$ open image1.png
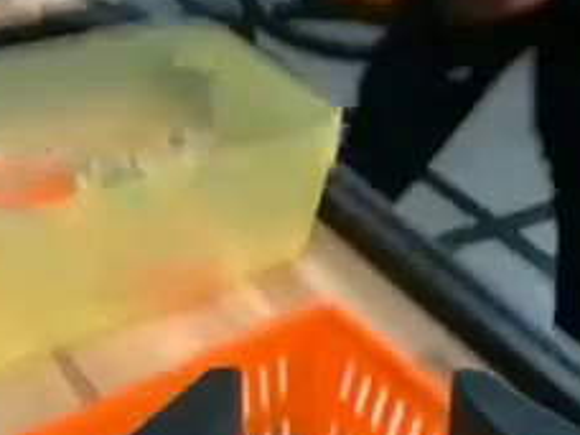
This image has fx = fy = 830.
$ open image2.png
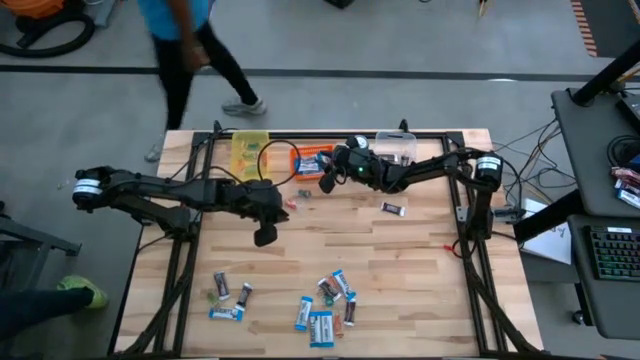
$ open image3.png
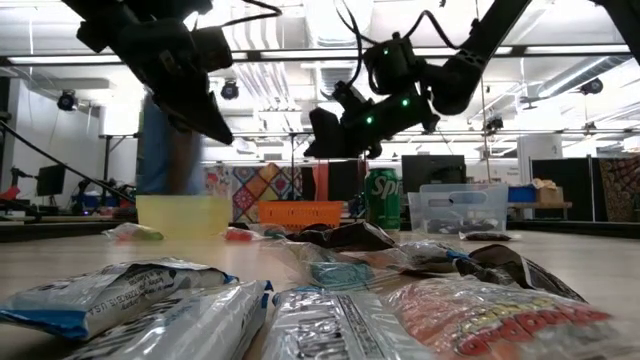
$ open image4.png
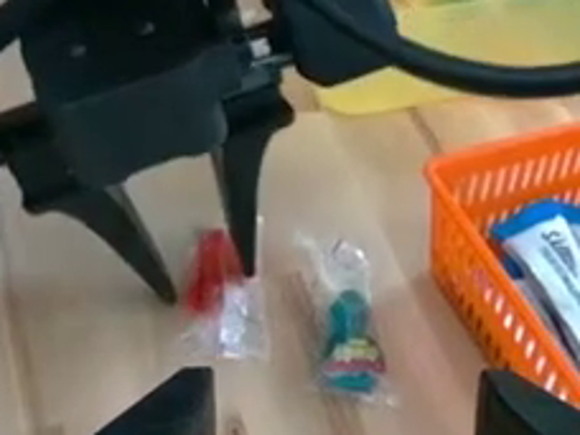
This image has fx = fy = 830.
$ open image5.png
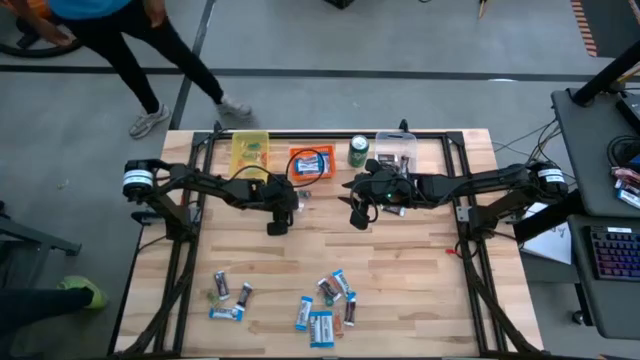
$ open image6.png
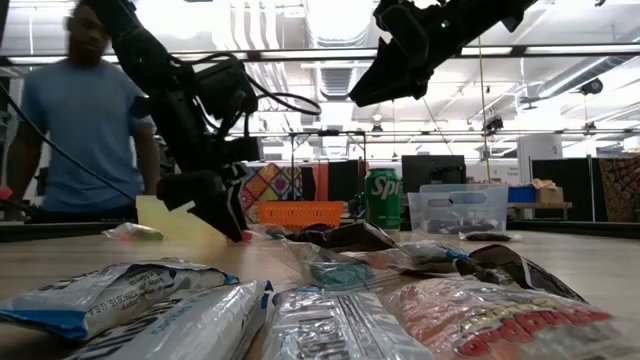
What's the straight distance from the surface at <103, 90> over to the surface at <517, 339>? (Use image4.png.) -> Straight line: 17.6 cm.
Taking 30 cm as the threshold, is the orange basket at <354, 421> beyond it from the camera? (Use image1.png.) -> no
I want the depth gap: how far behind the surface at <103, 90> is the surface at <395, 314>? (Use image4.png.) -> The gap is 12.7 cm.
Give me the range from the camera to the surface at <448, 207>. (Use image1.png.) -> Close to 197.9 cm.
